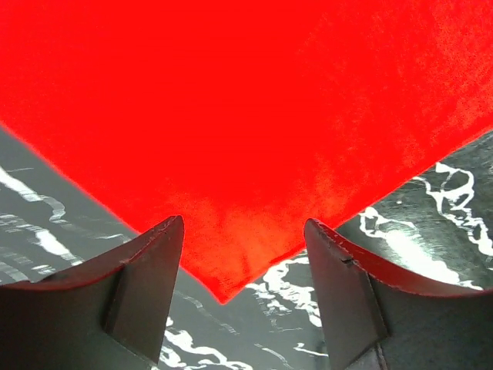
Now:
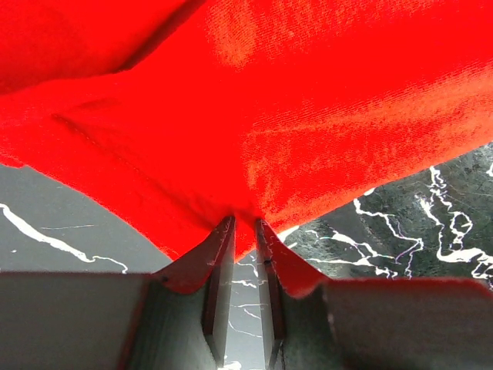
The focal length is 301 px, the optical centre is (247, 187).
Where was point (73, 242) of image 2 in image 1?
[21, 182]
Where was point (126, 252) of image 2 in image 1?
[53, 192]
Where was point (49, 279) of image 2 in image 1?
on the gripper
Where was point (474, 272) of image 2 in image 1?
[363, 227]
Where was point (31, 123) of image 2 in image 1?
out of view
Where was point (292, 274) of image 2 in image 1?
on the gripper
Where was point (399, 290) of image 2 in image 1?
on the gripper
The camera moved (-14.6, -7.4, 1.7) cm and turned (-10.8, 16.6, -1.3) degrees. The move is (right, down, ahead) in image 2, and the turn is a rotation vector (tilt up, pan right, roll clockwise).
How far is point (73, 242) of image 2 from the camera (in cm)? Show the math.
Same point in image 1: (21, 182)
Lens distortion: small
Corrected for the turn = (21, 182) rotated by (10.8, -16.6, 1.3) degrees = (-169, 103)
Parallax in x = -169 - 73 = -242 px
Pixels from centre = -169 - 247 = -416 px
Depth = (focal length · move right - pixels from centre · move ahead) / parallax = (301 · (-14.6) - (-416) · 1.7) / (-242) = (-4394.6 - (-707.2)) / (-242) = -3687.4 / (-242) = 15.2 cm
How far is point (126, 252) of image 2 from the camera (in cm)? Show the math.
Same point in image 1: (53, 192)
Lens distortion: small
Corrected for the turn = (53, 192) rotated by (10.8, -16.6, 1.3) degrees = (-110, 120)
Parallax in x = -110 - 126 = -236 px
Pixels from centre = -110 - 247 = -357 px
Depth = (focal length · move right - pixels from centre · move ahead) / parallax = (301 · (-14.6) - (-357) · 1.7) / (-236) = (-4394.6 - (-606.9)) / (-236) = -3787.7 / (-236) = 16.0 cm
